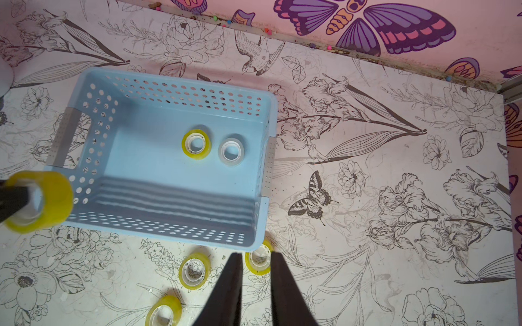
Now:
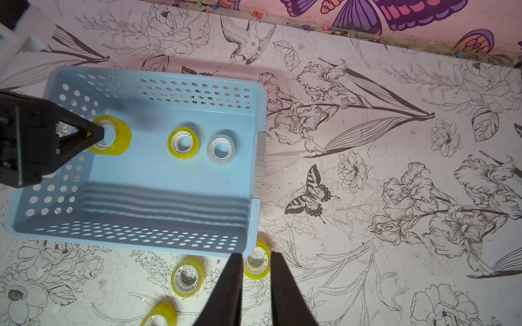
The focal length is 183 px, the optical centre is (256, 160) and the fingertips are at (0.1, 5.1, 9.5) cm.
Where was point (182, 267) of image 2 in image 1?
[189, 261]
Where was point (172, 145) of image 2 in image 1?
[185, 145]
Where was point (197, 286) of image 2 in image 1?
[203, 280]
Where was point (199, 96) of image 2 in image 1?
[213, 101]
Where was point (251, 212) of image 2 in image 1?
[259, 209]
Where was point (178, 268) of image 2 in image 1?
[186, 262]
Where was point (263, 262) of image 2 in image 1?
[266, 259]
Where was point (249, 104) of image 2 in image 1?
[259, 112]
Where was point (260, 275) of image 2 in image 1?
[263, 271]
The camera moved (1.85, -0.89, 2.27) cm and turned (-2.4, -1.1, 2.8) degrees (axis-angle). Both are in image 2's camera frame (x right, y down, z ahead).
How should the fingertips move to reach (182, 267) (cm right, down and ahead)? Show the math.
Match in image 1: (189, 261)
Lens distortion: small
Corrected for the turn = (189, 261) rotated by (2.4, 1.1, -2.8) degrees = (199, 254)
Disparity in x = 199 - 182 = 17 px
Pixels from centre = 199 - 256 = -57 px
Depth = (focal length * move right - pixels from centre * move ahead) / disparity = (183 * 1.85 - (-57) * 2.27) / 17 = (338.55 - (-129.39)) / 17 = 467.94 / 17 = 27.5 cm
Right of the camera ≈ -11.2 cm
Down from the camera ≈ 15.0 cm
From the fingertips = (right, down, depth) - fingertips = (-11.2, 15.0, 27.5) - (0.1, 5.1, 9.5) = (-11.3, 9.9, 18.0) cm
Between the fingers? no
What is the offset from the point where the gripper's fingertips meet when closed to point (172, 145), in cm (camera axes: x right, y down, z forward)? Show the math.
Match in image 1: (185, 145)
Lens distortion: small
Corrected for the turn = (185, 145) rotated by (2.4, 1.1, -2.8) degrees = (188, 141)
Disparity in x = 188 - 172 = 16 px
Pixels from centre = 188 - 256 = -68 px
Depth = (focal length * move right - pixels from centre * move ahead) / disparity = (183 * 1.85 - (-68) * 2.27) / 16 = (338.55 - (-154.36)) / 16 = 492.91 / 16 = 30.8 cm
Right of the camera = (x - centre x) * depth / focal length = (172 - 256) * 30.8 / 183 = -14.1 cm
Down from the camera = (y - centre y) * depth / focal length = (145 - 160) * 30.8 / 183 = -2.5 cm
From the fingertips = (right, down, depth) - fingertips = (-14.1, -2.5, 30.8) - (0.1, 5.1, 9.5) = (-14.2, -7.6, 21.3) cm
Between the fingers? no
